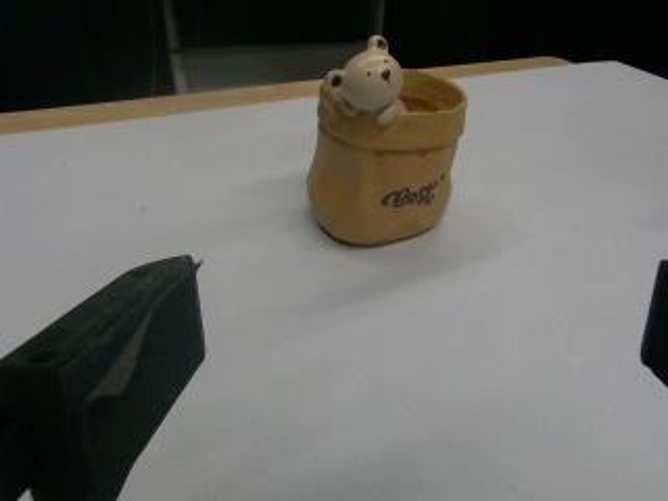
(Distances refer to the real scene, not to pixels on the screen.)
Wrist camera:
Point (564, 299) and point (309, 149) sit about 21.1 centimetres from each other.
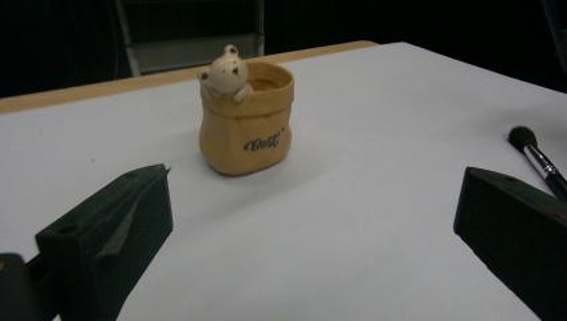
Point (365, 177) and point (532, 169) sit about 17.7 centimetres from each other.
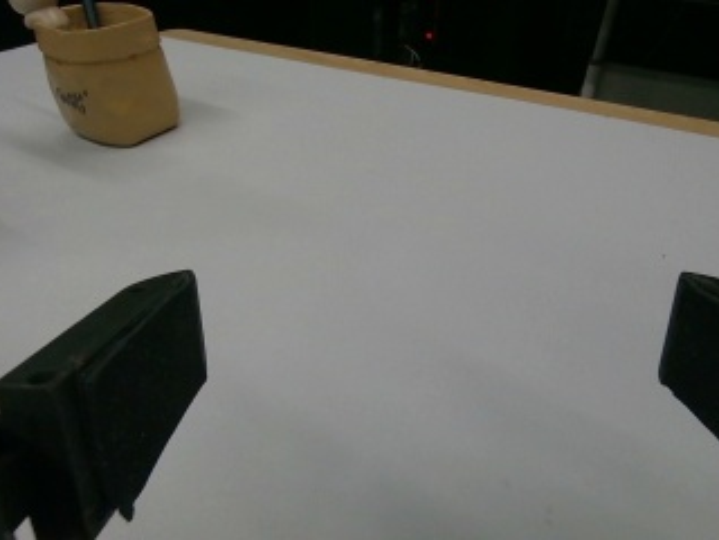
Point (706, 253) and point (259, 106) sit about 33.2 centimetres from each other.
